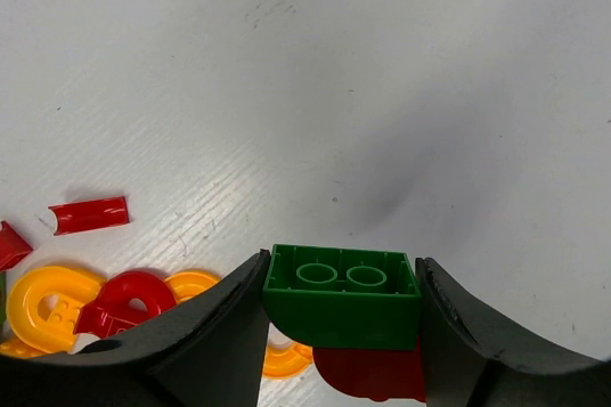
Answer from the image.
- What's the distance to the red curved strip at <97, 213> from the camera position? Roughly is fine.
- 9in.
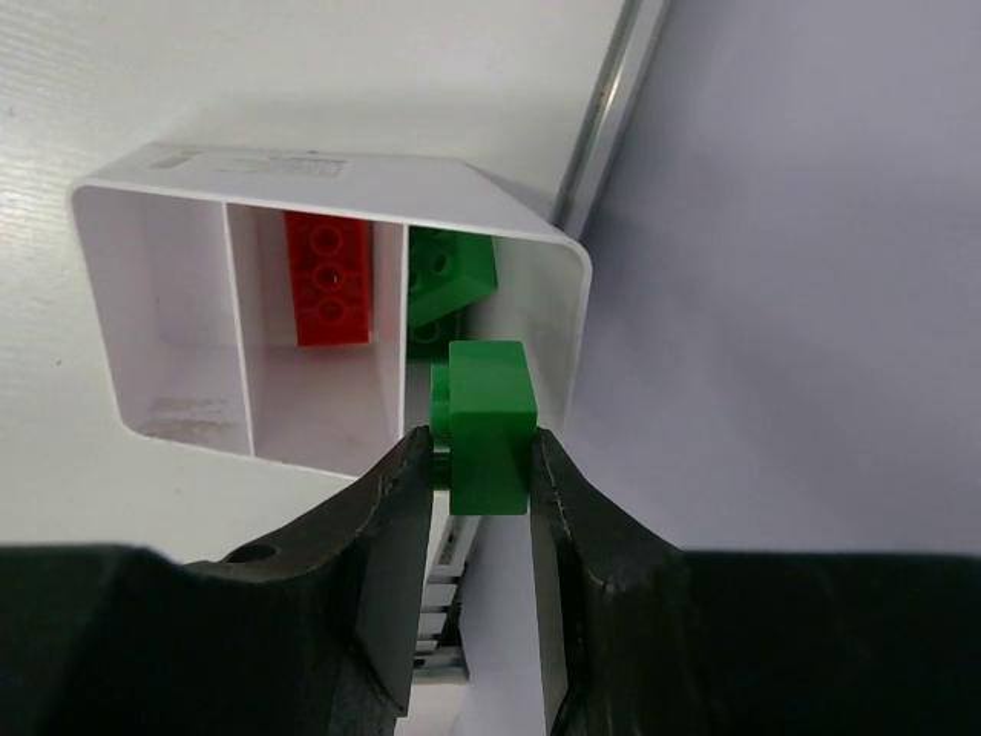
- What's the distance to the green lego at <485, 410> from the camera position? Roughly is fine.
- 5in.
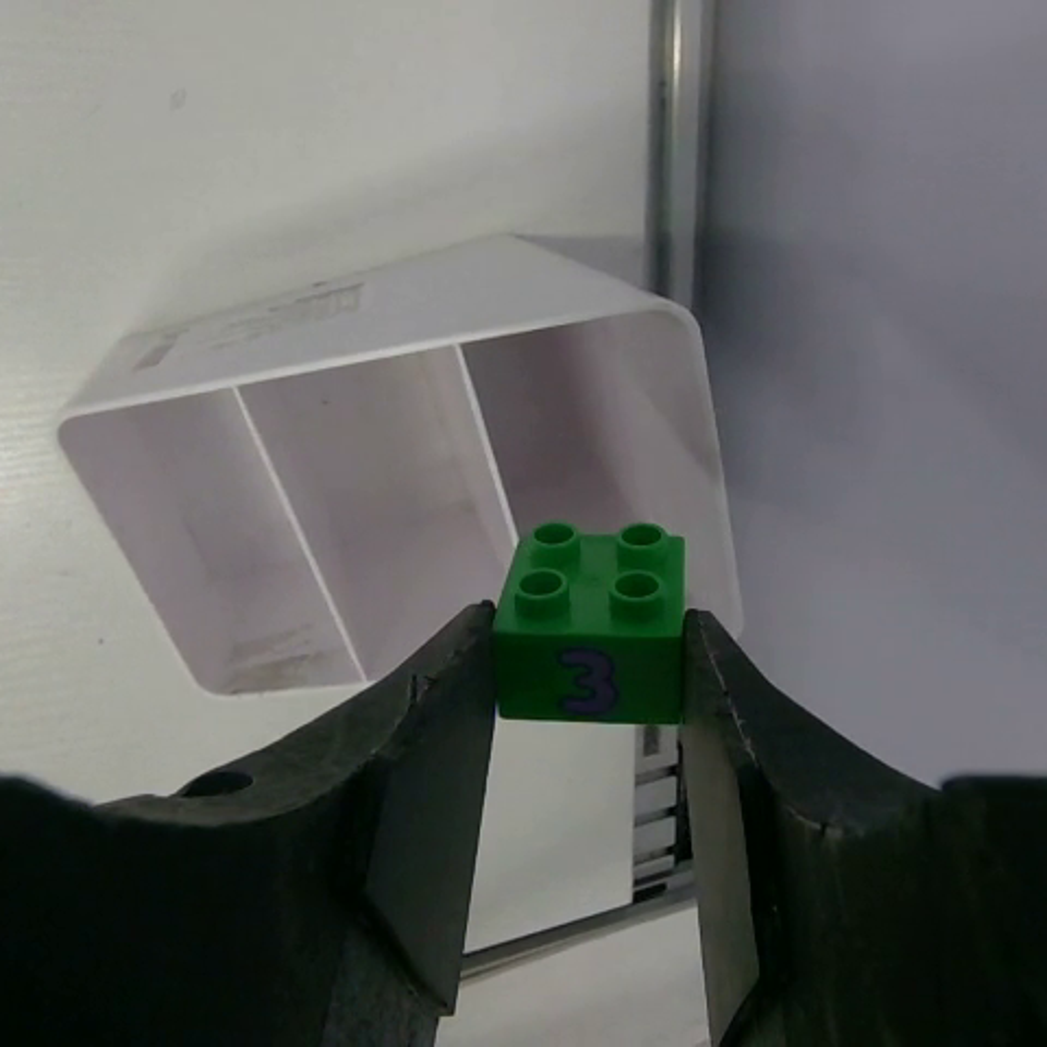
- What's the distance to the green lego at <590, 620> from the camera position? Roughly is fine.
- 5in.
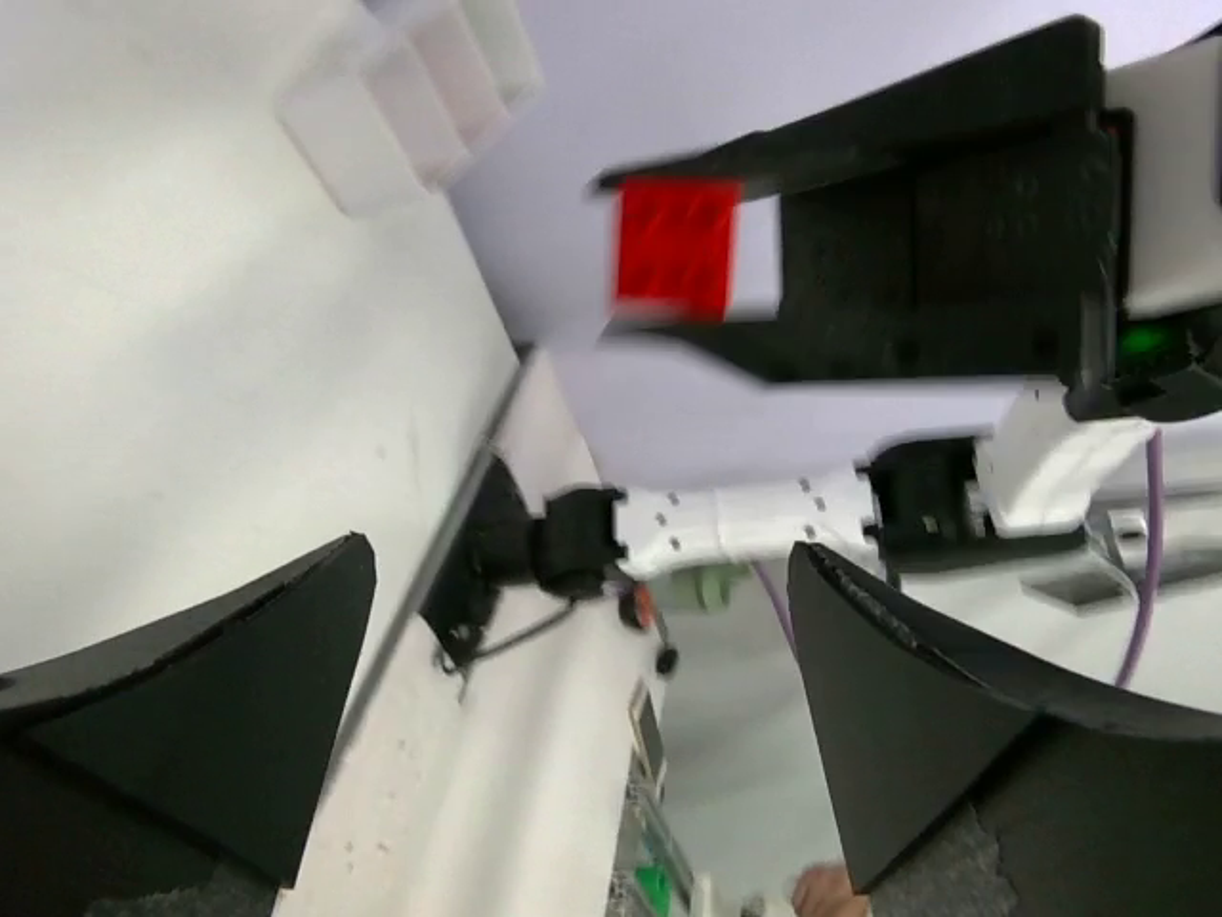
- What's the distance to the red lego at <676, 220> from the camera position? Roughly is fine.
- 8in.
